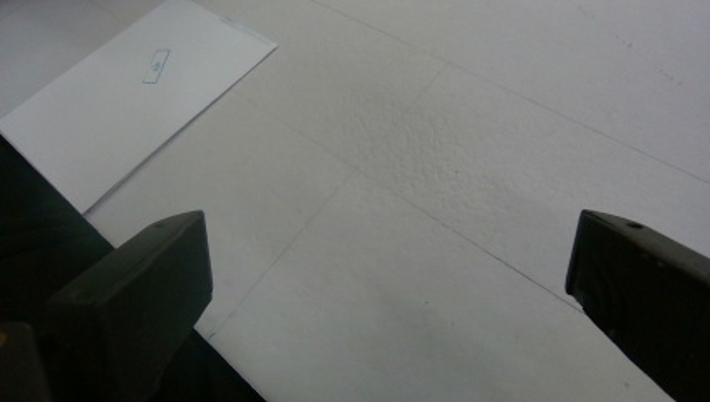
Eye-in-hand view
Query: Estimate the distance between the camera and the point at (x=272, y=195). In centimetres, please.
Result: 19.0 centimetres
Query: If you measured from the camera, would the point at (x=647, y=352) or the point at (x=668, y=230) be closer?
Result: The point at (x=647, y=352)
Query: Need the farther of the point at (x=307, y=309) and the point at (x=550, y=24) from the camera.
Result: The point at (x=550, y=24)
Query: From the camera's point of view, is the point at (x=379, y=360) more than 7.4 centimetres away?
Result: Yes
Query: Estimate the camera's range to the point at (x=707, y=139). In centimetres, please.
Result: 18.5 centimetres
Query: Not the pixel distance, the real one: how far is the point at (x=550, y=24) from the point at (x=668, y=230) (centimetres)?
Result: 14.1 centimetres
